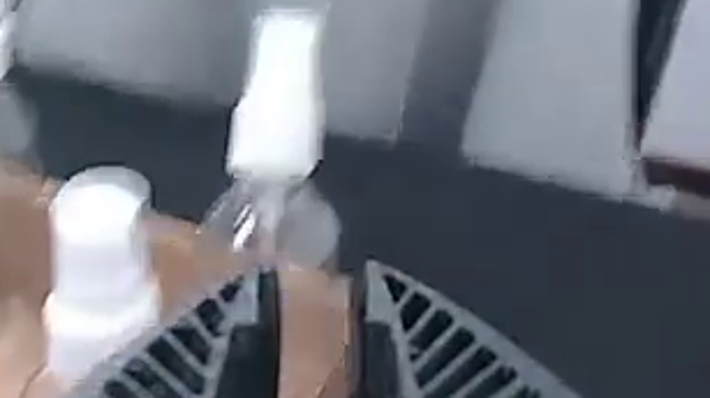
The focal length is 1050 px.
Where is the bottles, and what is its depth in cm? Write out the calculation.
Pixel: (102, 239)
Endpoints: (53, 287), (158, 303)
Span in pixels = √((158 - 53)² + (303 - 287)²) = 106 px
True span ≈ 2.3 cm
Distance from the camera = focal length × true span / span in pixels = 1050 × 2.3 / 106 = 22.8 cm
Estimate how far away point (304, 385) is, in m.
0.320
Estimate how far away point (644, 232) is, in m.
0.446
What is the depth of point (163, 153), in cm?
45.4
